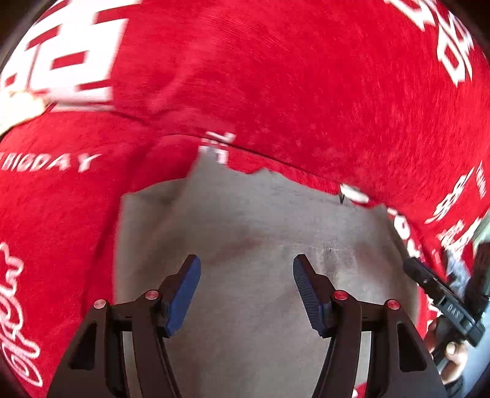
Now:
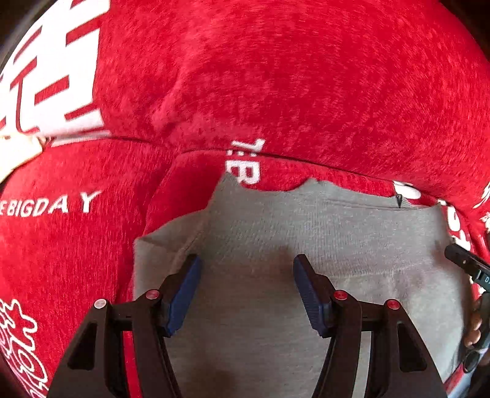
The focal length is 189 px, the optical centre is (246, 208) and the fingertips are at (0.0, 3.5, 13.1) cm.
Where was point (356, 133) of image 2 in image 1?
[305, 137]
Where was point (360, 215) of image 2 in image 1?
[304, 203]
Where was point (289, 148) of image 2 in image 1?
[251, 142]
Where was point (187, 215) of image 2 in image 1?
[167, 179]
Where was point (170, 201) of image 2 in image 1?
[153, 170]
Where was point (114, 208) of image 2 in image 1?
[107, 170]
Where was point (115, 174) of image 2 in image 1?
[111, 143]
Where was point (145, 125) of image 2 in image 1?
[142, 108]
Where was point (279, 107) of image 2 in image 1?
[248, 112]
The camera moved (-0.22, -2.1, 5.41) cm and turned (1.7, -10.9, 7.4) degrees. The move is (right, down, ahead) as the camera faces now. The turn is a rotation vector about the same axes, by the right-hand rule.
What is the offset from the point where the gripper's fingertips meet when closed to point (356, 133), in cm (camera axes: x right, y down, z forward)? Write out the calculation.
Same point in image 1: (305, 137)
Lens distortion: too large to triangulate
Depth by eye ≈ 14.2 cm
Right of the camera ≈ 10.1 cm
Down from the camera ≈ -6.9 cm
From the fingertips = (right, down, depth) - fingertips = (10.1, -6.9, 14.2) - (0.0, 3.5, 13.1) = (10.1, -10.4, 1.1) cm
If I closed now, would that point be between the fingertips? no
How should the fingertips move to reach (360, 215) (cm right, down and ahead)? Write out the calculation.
Same point in image 1: (304, 203)
Lens distortion: too large to triangulate
Depth by eye ≈ 17.2 cm
Right of the camera ≈ 11.9 cm
Down from the camera ≈ 0.7 cm
From the fingertips = (right, down, depth) - fingertips = (11.9, 0.7, 17.2) - (0.0, 3.5, 13.1) = (11.9, -2.8, 4.1) cm
If I closed now, would that point be between the fingertips? no
